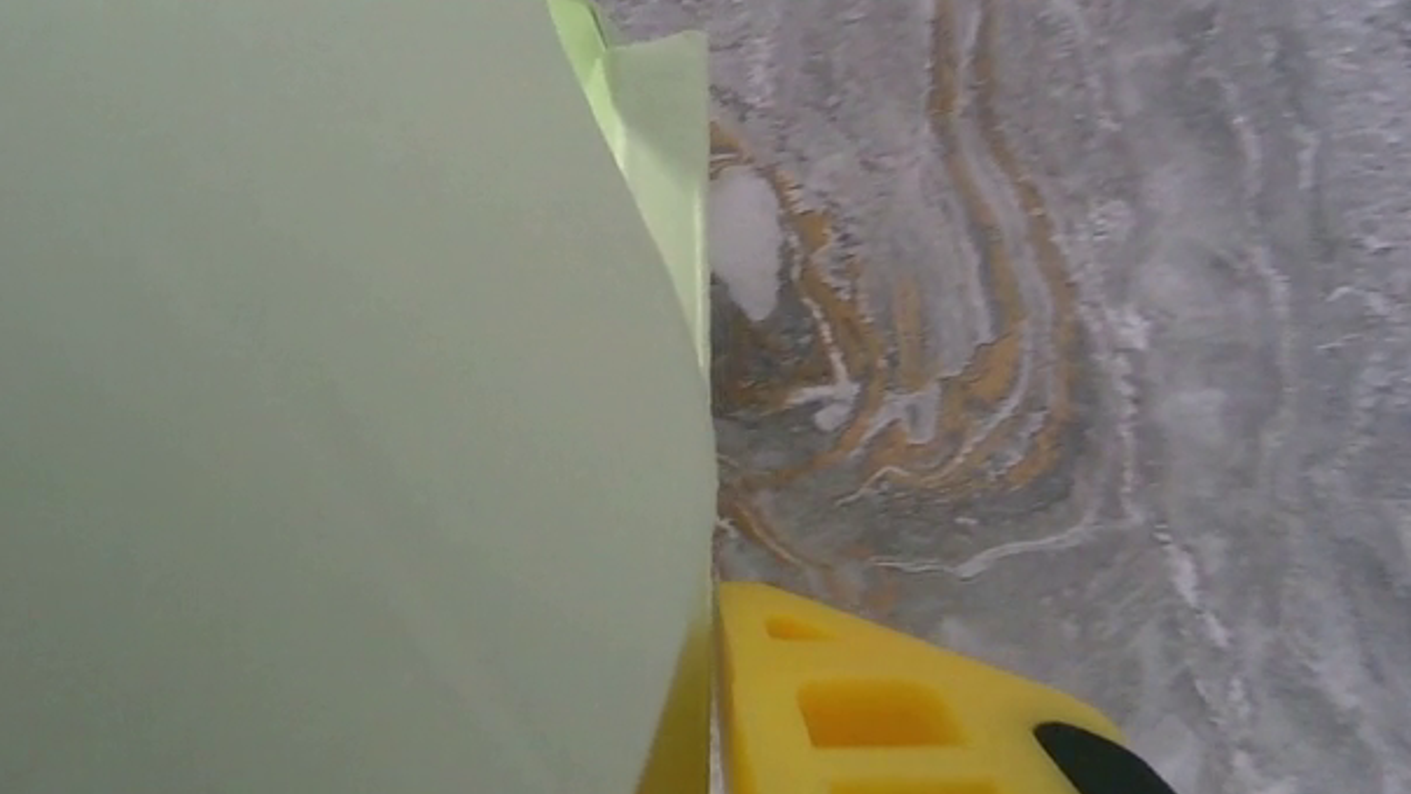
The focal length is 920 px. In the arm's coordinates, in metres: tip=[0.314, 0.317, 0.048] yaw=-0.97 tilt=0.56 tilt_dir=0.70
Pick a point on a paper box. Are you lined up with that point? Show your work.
Paper box: pixel (290, 398)
Where the gripper would land: (690, 566)
Offset right in the image ≈ -0.021 m
Offset up in the image ≈ 0.024 m
Image right, in the arm's axes = (cos(yaw), sin(yaw)) = (cos(-0.97), sin(-0.97)) = (0.565, -0.825)
Image up, in the arm's axes = (-sin(yaw), cos(yaw)) = (0.825, 0.565)
Move = offset right * image right + offset up * image up = -0.021 * (0.565, -0.825) + 0.024 * (0.825, 0.565) = (0.008, 0.031) m
Target = tip + move = (0.314, 0.317) + (0.008, 0.031) = (0.322, 0.348) m
Length of the move = sqrt(0.008^2 + 0.031^2) = 0.032 m
Lined up (within 0.02 m)? 0.032 >= 0.02, so no
